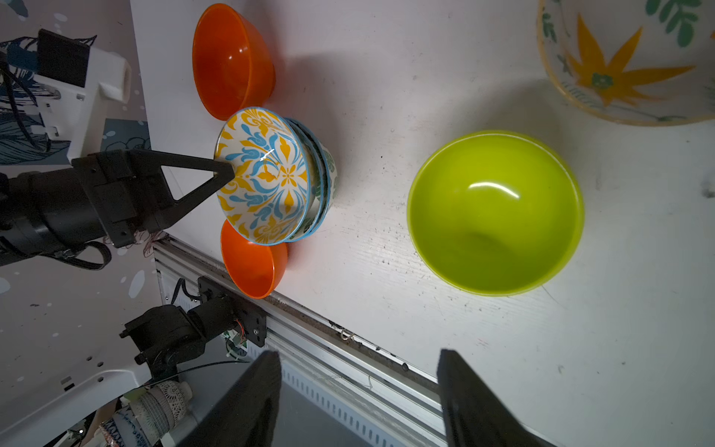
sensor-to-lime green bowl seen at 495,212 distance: 21.5 cm
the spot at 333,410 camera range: 39.3 cm
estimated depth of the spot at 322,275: 34.8 cm
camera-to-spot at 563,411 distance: 23.0 cm
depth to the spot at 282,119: 21.7 cm
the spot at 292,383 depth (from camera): 43.2 cm
